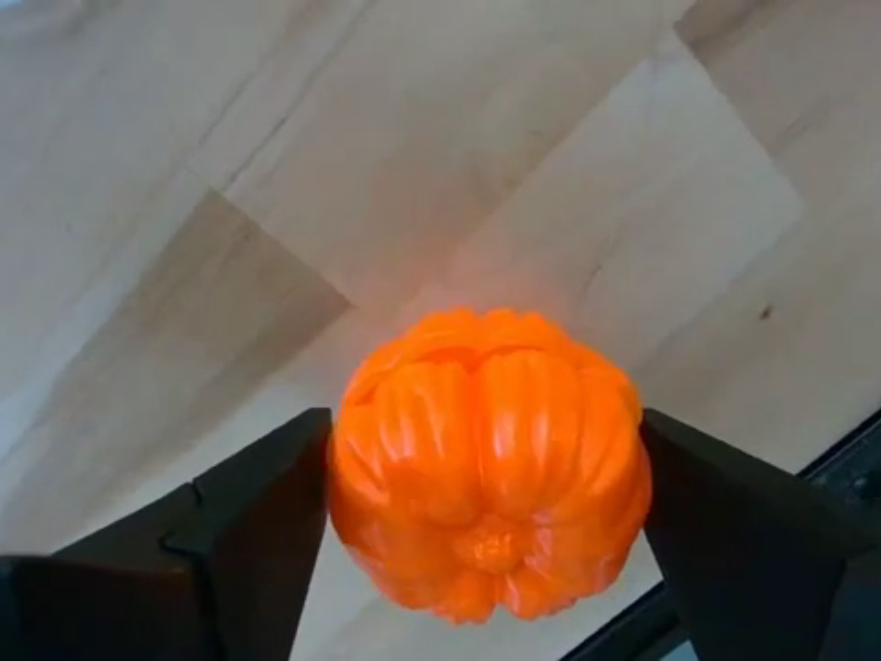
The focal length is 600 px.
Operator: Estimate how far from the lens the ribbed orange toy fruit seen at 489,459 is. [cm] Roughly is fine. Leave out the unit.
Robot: 8
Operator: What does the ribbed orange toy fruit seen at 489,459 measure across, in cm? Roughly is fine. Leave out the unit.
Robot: 5
